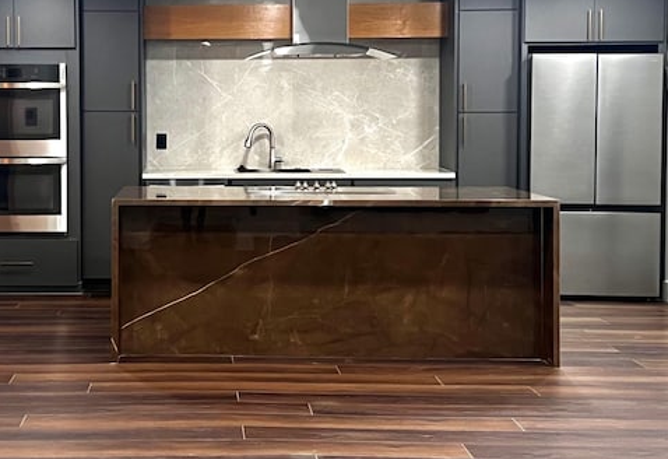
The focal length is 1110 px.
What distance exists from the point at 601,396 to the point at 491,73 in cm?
307

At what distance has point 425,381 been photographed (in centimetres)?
486

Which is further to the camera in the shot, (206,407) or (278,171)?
(278,171)

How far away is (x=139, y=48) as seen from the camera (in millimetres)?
7139

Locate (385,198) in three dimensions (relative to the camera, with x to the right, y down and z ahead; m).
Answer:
(0.24, -0.15, 5.15)

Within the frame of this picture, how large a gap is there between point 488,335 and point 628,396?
854 mm

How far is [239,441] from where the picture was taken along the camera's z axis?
3899mm

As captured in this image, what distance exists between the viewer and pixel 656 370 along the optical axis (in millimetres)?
5114

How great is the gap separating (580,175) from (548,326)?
2.08 m

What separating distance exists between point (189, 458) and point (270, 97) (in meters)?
4.35

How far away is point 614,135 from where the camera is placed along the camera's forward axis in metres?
7.00

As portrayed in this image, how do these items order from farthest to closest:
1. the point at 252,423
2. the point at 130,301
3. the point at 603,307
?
the point at 603,307 → the point at 130,301 → the point at 252,423

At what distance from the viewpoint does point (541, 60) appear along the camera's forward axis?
6.95 metres

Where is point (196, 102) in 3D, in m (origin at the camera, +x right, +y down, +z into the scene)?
(-0.96, -0.88, 7.71)

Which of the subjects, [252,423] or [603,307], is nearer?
[252,423]

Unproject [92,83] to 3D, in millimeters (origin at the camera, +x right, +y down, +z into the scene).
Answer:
(-1550, -939, 7132)

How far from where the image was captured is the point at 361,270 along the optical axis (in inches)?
207

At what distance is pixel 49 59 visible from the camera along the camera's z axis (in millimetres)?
7054

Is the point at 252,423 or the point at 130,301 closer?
the point at 252,423

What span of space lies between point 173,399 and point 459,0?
12.2 feet

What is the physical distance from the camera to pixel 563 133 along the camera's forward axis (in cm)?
702

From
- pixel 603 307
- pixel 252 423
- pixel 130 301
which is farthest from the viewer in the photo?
pixel 603 307

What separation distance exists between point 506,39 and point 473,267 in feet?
7.86
